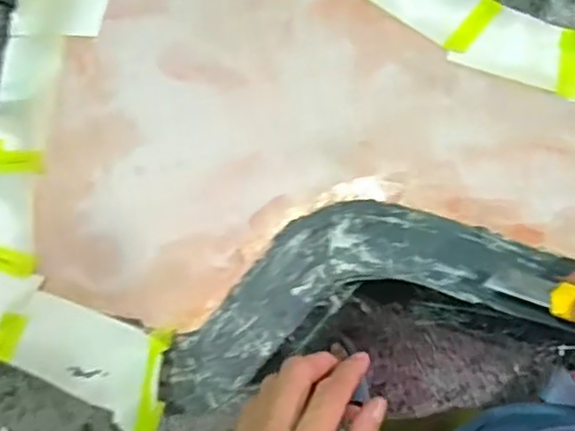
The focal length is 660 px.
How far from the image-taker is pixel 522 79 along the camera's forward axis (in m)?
0.48

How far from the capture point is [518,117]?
18.60 inches

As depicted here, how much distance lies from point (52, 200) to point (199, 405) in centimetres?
18.7

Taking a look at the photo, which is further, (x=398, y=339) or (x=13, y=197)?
(x=398, y=339)

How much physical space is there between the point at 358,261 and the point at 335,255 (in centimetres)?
1.8

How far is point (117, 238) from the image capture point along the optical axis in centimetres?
52.9

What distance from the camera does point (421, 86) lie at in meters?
0.49

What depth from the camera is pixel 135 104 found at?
0.54 metres

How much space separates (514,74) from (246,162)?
219mm

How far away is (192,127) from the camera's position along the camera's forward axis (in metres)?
0.53

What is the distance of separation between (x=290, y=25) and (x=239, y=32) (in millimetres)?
40

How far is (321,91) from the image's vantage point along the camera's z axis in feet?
1.68

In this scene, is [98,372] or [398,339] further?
[398,339]

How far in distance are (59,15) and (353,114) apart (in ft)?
0.83

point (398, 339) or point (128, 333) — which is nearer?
point (128, 333)

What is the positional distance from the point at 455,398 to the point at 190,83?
98.3 centimetres

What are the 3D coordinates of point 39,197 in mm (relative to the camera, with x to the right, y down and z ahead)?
(-179, -17, 540)

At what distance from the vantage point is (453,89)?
1.587ft

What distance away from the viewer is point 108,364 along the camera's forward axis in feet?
1.69

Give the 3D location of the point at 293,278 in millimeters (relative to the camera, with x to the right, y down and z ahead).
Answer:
(7, 46, 505)

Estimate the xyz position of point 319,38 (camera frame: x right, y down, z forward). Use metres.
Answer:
(0.025, -0.141, 0.515)
